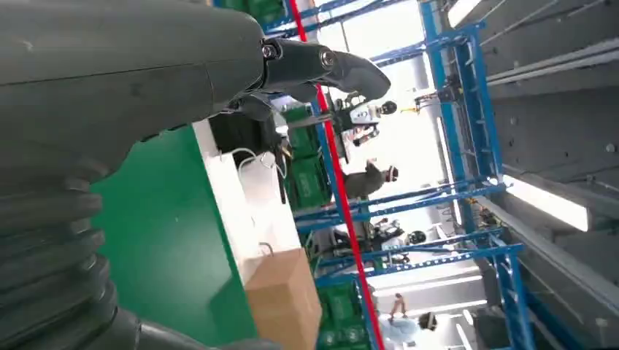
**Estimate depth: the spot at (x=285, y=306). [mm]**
approximately 727 mm

